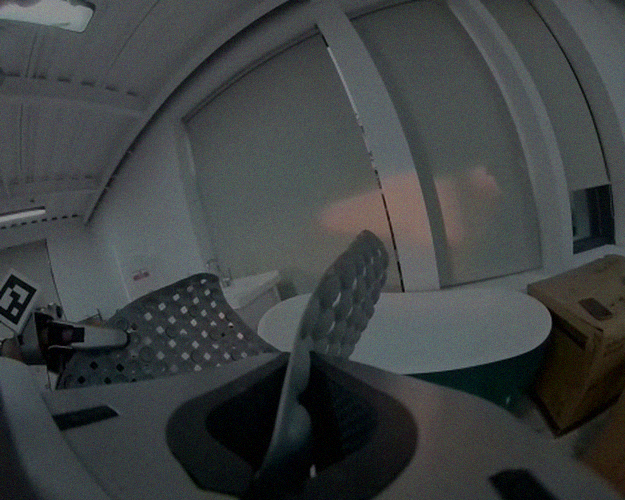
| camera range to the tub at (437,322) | 0.95 m |
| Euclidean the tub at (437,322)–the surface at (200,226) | 1.96 m |
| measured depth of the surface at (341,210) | 1.33 m |
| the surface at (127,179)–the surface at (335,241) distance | 2.83 m |
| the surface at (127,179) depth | 2.01 m |
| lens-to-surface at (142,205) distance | 1.94 m |
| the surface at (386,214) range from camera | 1.24 m |
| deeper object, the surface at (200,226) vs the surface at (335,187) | The surface at (200,226) |
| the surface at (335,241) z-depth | 1.38 m |
